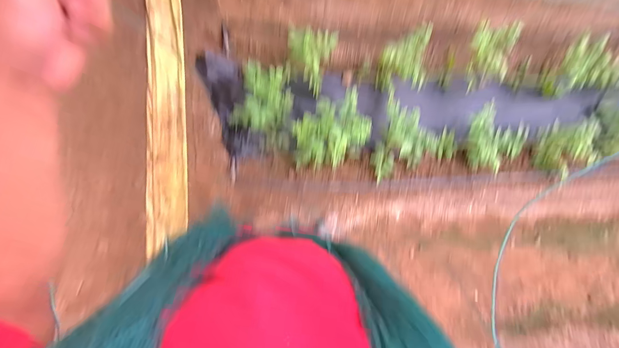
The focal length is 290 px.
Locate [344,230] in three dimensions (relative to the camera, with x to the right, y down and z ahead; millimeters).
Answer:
(160, 262, 1339)

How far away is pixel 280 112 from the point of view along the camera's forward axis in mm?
1305

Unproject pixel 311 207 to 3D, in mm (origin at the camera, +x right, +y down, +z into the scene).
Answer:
(8, 146, 1279)

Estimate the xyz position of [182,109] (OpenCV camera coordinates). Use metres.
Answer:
(-0.553, -0.281, 1.262)

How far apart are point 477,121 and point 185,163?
1252mm

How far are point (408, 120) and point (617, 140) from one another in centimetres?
109.6

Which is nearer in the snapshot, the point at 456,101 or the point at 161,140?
the point at 161,140

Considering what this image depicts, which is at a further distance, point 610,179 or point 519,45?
point 519,45

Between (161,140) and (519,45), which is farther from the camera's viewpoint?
(519,45)

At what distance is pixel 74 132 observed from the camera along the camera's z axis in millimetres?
1138

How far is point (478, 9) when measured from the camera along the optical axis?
4.901ft

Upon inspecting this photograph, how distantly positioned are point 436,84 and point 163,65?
1.29m

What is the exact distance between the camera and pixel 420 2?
1.49m

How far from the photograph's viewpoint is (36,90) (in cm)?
22.4

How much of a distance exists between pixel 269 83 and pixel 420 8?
0.93 metres

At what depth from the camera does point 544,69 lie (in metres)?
1.48

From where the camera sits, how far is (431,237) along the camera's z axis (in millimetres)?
1392

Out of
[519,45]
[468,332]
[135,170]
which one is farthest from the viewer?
[519,45]

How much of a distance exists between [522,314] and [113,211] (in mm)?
1884

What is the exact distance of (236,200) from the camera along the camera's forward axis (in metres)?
1.24

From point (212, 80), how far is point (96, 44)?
1.579 ft

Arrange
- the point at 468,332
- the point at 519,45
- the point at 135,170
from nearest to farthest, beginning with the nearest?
the point at 135,170 < the point at 468,332 < the point at 519,45

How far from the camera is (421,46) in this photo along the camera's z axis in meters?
1.18
